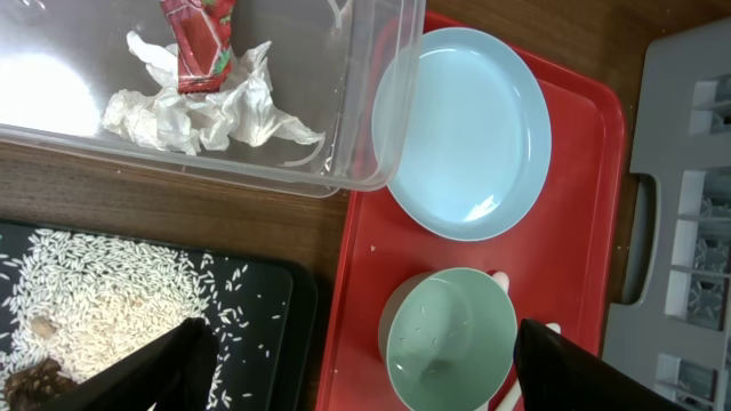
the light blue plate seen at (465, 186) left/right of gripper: Right
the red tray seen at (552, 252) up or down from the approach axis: Down
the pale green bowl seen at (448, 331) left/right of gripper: Right
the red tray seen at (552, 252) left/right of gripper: Right
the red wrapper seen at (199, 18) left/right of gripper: Left
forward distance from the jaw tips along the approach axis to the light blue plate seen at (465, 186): 24.4 centimeters
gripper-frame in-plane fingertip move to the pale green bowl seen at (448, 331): 7.4 centimeters right, 17.6 centimeters down
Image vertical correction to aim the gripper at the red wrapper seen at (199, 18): Up
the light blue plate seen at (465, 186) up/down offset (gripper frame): 6.1 centimeters down
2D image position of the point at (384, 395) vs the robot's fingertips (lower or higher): Lower
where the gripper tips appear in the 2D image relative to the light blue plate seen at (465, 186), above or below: Below
